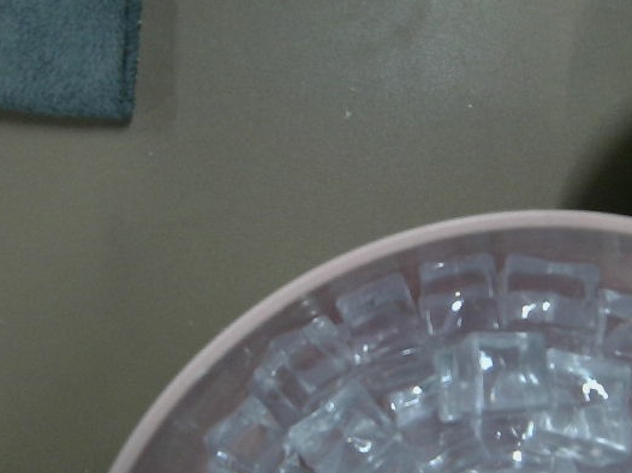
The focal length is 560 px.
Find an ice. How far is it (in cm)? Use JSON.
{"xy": [457, 303], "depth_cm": 15.1}
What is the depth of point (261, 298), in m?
0.208
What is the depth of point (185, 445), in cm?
13.4
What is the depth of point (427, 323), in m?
0.152
